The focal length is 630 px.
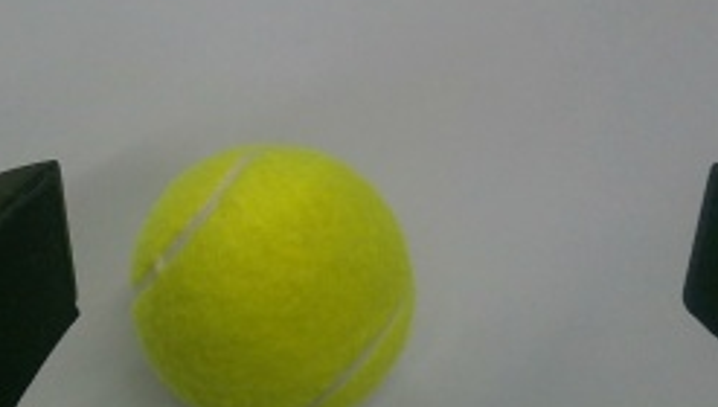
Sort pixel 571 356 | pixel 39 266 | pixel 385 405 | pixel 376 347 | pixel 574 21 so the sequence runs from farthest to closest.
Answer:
1. pixel 574 21
2. pixel 571 356
3. pixel 385 405
4. pixel 376 347
5. pixel 39 266

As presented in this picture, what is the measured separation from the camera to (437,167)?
22.0 cm

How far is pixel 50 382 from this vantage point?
0.158 meters

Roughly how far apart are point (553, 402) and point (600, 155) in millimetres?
96

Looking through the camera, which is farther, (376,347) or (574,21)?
(574,21)

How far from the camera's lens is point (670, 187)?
25.0 centimetres

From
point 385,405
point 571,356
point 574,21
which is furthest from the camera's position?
point 574,21

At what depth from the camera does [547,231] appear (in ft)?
0.735

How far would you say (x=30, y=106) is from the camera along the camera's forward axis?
7.23 inches

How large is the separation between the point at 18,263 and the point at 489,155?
17.9 cm

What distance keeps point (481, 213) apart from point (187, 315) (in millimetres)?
123

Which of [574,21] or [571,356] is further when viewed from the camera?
[574,21]

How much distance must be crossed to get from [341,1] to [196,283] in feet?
0.491

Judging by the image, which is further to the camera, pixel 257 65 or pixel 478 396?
pixel 257 65

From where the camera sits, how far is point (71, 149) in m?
0.182

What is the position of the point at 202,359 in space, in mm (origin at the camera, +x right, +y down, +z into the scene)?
(-31, 31, 124)

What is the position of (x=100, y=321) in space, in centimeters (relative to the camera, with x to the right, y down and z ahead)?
(-7.0, 3.2, 16.7)

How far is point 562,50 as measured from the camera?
262 millimetres

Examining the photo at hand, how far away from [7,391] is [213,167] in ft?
0.233

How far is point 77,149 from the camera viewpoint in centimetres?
18.3

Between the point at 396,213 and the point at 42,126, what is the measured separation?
114 millimetres

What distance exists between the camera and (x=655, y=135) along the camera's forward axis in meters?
0.259

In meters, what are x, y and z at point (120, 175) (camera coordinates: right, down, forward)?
(-0.072, -0.008, 0.184)
